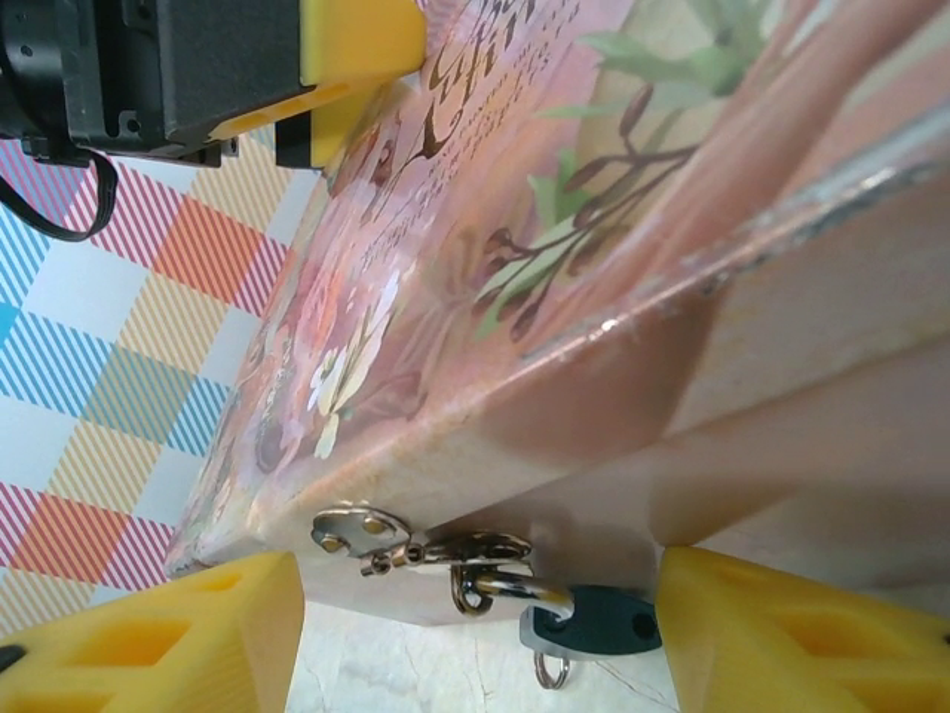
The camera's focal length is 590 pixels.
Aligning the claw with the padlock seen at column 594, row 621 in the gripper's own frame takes 2.3 cm to the right and 2.2 cm down.
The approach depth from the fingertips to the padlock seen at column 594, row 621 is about 1.0 cm.
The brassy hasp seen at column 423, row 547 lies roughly 1.0 cm from the fingertips.
